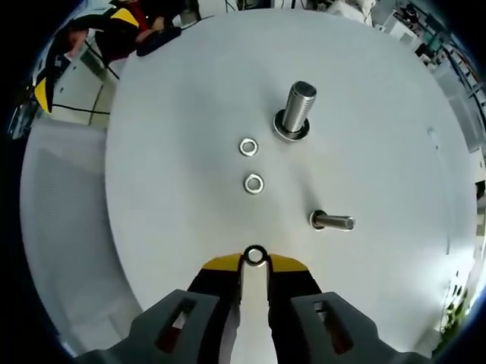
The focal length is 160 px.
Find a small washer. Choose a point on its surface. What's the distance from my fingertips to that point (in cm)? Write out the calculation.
Where the fingertips would meet: at (253, 259), depth ≈ 12.5 cm
Small washer: at (254, 191), depth ≈ 15.0 cm
Forward = object depth - fingertip depth = 15.0 - 12.5 = 2.5 cm
Right of the fingertips ≈ 0.1 cm
Down from the fingertips ≈ -5.7 cm
Total distance = √(forward² + right² + down²) = √(2.5² + 0.1² + (-5.7)²) = 6.2 cm
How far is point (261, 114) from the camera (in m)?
0.163
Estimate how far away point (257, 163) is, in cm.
15.5
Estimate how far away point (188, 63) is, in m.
0.185
